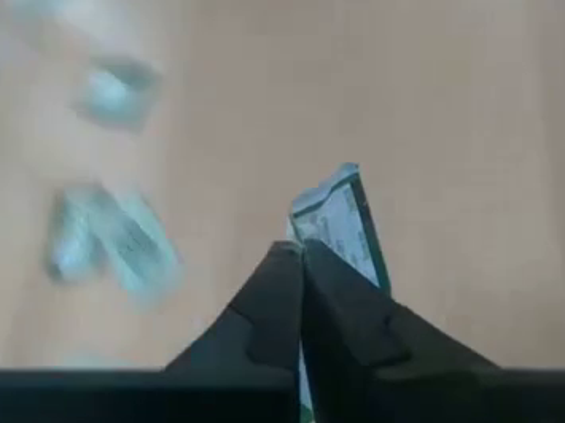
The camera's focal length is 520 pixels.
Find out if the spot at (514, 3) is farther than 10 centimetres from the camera yes
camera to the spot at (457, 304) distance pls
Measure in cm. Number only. 20.9
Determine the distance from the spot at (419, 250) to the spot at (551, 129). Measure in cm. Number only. 7.3
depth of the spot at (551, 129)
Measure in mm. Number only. 219
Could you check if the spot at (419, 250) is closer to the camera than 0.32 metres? yes
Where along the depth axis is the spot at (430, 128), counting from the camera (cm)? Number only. 24.0
